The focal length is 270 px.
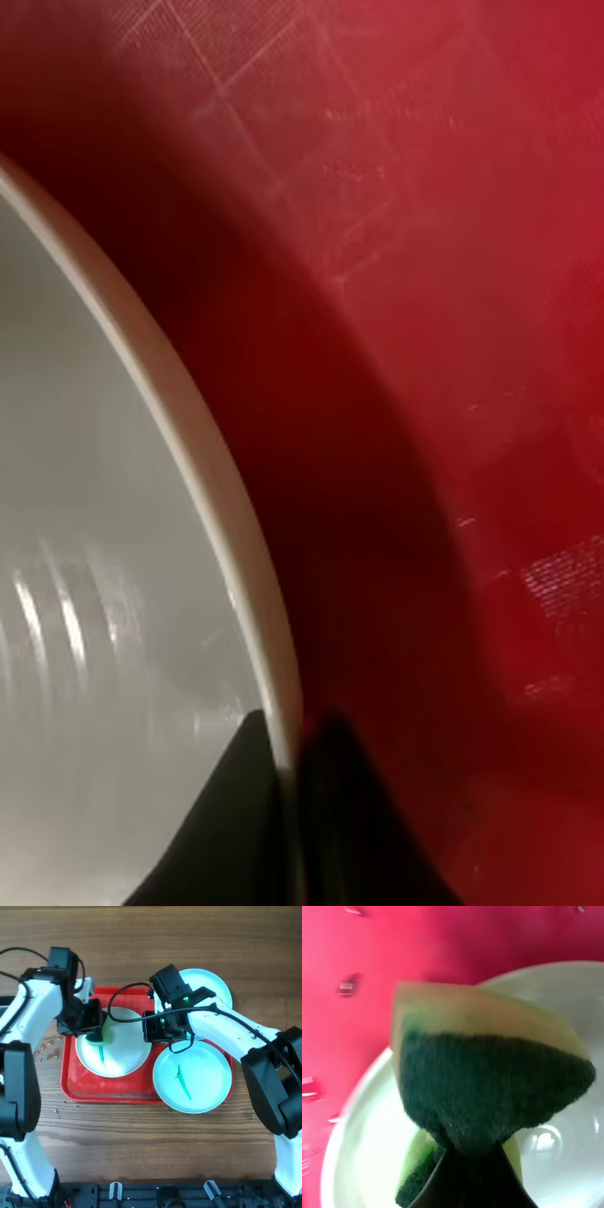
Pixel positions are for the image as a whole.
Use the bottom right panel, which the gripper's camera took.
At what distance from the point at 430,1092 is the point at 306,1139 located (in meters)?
0.069

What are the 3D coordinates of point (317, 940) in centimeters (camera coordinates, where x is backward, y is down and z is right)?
(-9.0, -3.7, -4.3)

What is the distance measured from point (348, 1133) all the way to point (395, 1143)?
1.9 centimetres

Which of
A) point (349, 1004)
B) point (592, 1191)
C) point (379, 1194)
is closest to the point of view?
point (349, 1004)

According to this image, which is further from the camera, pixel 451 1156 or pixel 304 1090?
pixel 304 1090

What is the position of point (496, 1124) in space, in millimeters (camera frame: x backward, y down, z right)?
(-80, 20, 13)

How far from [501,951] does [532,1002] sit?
0.023m

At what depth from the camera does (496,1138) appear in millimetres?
82

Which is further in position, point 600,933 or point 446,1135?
point 600,933

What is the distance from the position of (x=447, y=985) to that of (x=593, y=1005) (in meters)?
0.063

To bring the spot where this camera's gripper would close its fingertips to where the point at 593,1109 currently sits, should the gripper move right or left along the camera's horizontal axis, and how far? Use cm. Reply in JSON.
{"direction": "right", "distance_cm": 6.5}

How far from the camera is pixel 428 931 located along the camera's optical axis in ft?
0.310

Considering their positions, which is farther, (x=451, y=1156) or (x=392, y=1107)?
(x=392, y=1107)

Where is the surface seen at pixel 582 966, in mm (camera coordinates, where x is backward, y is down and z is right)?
(-104, -36, 51)

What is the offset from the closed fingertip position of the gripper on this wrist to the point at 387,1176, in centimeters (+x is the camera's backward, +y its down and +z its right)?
(-2.9, 1.9, -3.6)

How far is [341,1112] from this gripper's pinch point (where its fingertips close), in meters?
0.057

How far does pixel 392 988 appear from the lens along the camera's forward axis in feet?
0.327

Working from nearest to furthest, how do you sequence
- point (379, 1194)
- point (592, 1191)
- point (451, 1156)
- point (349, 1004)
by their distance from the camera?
point (451, 1156) → point (349, 1004) → point (379, 1194) → point (592, 1191)

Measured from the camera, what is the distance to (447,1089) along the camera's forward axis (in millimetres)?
78

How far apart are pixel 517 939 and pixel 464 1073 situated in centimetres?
5.9

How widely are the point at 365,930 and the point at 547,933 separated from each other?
0.066m

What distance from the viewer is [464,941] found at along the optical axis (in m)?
0.098

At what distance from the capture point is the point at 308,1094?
0.356 feet

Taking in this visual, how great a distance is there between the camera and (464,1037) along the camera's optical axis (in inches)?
3.01

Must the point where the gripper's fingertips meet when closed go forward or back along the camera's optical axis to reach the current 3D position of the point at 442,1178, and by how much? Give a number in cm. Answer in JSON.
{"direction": "back", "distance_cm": 2.9}

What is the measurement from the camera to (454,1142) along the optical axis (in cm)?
8.2

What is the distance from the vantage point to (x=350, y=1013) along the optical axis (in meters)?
0.100
